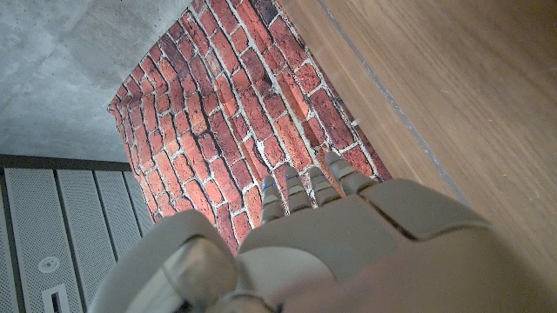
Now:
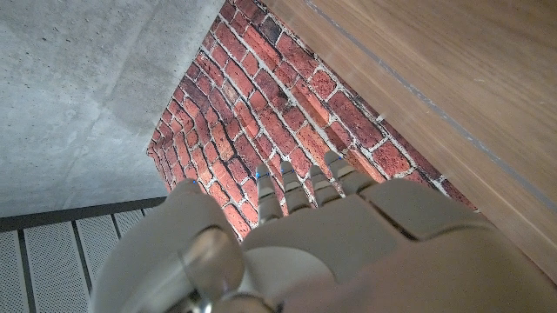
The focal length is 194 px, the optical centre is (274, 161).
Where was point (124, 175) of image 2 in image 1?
[75, 128]
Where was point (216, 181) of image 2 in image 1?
[182, 153]
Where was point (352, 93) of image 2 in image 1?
[334, 93]
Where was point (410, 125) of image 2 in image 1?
[379, 133]
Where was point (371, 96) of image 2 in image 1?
[350, 99]
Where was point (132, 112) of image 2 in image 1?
[96, 59]
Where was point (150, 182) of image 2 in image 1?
[107, 142]
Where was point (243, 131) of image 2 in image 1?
[220, 108]
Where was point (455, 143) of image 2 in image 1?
[414, 154]
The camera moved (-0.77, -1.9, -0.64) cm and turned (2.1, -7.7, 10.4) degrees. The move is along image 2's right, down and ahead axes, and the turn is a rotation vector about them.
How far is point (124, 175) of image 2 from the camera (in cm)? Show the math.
In image 1: (75, 128)
Lens distortion: small
With the camera's turn undone = (75, 128) rotated by (-2.1, 7.7, -10.4) degrees = (121, 169)
Disparity in y = 169 - 175 = -6 px, too small to triangulate
Depth by eye ≈ 128.4 cm
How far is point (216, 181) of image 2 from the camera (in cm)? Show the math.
In image 1: (182, 153)
Lens distortion: small
With the camera's turn undone = (182, 153) rotated by (-2.1, 7.7, -10.4) degrees = (213, 174)
Disparity in y = 174 - 181 = -7 px, too small to triangulate
Depth by eye ≈ 78.2 cm
